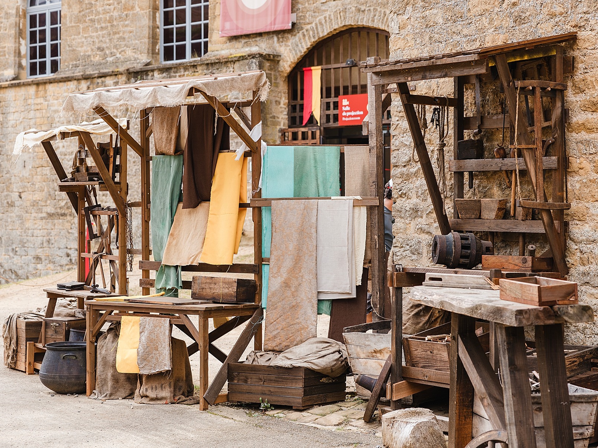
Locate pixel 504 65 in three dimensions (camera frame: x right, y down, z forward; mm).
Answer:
(1348, -1037, 4727)

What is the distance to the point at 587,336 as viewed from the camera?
4.91 m

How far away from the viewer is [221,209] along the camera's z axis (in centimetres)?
636

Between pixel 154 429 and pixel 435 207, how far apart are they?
266cm

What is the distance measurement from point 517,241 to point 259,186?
219 cm

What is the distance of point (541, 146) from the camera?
4742 mm

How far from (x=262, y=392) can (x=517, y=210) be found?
235 cm

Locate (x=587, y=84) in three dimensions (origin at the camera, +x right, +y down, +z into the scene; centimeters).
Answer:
(198, -95, 494)

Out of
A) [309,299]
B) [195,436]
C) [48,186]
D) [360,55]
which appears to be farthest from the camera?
[48,186]

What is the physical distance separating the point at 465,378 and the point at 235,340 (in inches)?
206

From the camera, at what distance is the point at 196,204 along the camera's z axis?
21.2ft

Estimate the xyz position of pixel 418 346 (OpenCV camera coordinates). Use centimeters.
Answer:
(80, 82, 482)

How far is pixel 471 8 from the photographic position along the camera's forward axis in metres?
5.70

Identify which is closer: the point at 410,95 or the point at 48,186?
the point at 410,95

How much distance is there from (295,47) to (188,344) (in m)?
7.37

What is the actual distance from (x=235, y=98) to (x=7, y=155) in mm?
7560

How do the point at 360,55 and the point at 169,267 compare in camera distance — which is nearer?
the point at 169,267

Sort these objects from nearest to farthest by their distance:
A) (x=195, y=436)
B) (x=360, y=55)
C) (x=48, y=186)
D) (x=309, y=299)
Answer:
(x=195, y=436) < (x=309, y=299) < (x=360, y=55) < (x=48, y=186)

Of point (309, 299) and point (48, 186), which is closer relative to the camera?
point (309, 299)

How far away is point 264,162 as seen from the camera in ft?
20.3

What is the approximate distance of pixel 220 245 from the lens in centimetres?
630

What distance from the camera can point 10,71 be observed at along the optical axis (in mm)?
18531

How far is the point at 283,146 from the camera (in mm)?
6258
